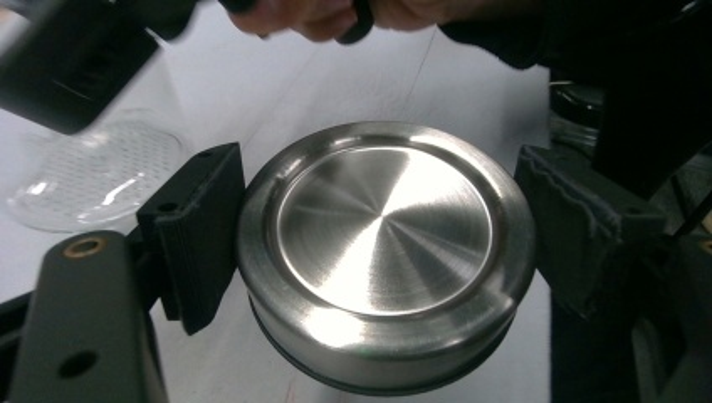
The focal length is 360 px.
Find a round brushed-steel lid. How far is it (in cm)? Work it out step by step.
Location: (387, 229)
Opposite edges: (239, 258), (531, 258)
Size in pixels = 531 − 239 = 292 px
Real size ≈ 6.7 cm
Depth = focal length × real size ÷ size in pixels = 360 × 6.7 ÷ 292 = 8.3 cm
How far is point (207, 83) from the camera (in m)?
0.287
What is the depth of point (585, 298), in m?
0.076
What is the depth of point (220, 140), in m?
0.248
